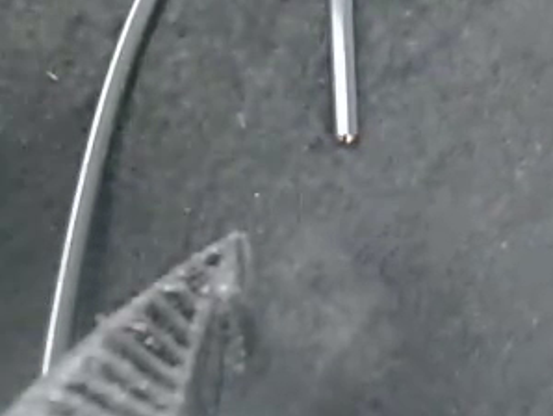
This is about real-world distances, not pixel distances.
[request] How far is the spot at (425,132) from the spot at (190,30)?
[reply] 5.0 cm.
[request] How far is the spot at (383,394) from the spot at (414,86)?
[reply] 5.9 cm.
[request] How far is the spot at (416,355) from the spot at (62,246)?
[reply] 6.8 cm.
